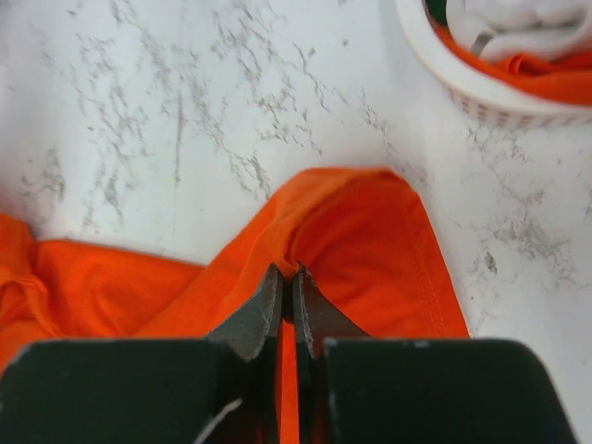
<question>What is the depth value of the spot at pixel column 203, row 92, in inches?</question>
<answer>approximately 12.4 in</answer>
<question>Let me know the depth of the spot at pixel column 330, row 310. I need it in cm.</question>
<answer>approximately 9.6 cm</answer>
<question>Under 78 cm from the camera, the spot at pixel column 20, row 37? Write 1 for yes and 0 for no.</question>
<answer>1</answer>
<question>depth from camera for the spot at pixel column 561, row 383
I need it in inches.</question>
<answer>approximately 8.2 in</answer>
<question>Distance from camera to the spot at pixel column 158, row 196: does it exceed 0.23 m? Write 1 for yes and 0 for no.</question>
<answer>1</answer>
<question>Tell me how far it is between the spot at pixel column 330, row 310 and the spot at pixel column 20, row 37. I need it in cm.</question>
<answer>approximately 50.0 cm</answer>
